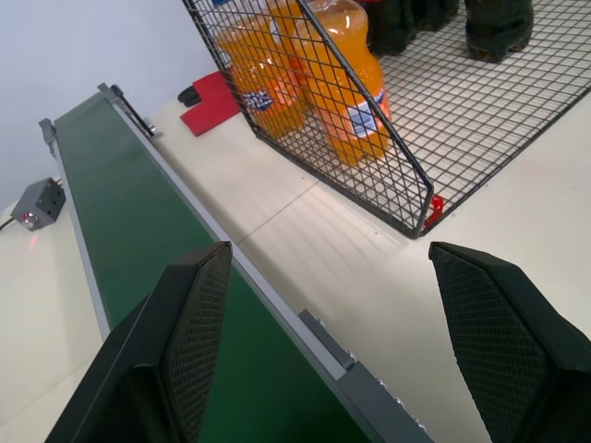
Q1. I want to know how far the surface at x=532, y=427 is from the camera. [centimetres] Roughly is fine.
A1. Its depth is about 6 cm.

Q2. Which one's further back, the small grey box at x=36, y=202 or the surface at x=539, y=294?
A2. The more distant is the small grey box at x=36, y=202.

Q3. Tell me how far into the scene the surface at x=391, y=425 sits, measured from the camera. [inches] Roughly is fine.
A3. Depth: 5 in.

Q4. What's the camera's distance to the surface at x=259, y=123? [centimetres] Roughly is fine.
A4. 41 cm, roughly.

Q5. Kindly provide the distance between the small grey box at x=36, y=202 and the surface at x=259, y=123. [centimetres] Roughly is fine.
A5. Looks like 33 cm.

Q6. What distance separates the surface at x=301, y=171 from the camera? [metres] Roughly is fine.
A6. 0.36 m or so.

